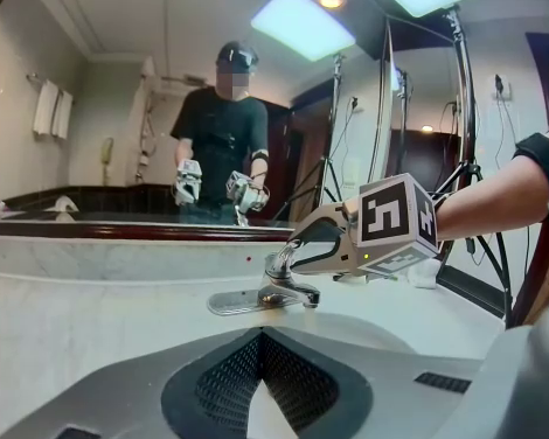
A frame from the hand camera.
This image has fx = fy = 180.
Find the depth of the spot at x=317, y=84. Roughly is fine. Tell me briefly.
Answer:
Depth: 141 cm.
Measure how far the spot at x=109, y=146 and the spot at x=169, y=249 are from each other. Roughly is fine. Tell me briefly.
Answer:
About 160 cm apart.
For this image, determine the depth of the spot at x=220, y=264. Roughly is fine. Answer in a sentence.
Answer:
The depth is 38 cm.
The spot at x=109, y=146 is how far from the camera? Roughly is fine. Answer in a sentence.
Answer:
It's roughly 111 cm from the lens.
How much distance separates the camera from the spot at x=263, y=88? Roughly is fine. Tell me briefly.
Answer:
Looks like 157 cm.
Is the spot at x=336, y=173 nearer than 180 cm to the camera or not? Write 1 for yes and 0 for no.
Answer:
1
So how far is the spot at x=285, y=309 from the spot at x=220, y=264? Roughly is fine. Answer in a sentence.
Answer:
It comes to 18 cm.
